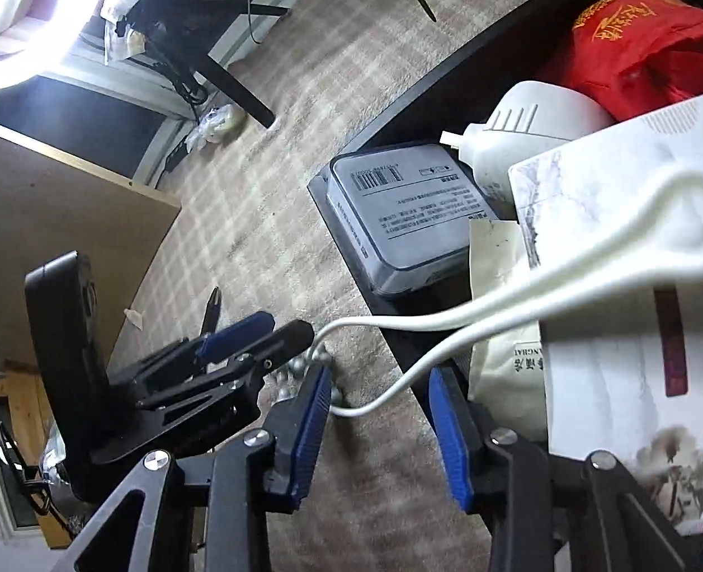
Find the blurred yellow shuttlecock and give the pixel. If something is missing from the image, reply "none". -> none
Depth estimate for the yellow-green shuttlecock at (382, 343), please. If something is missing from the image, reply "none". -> none
black box visible? -> yep
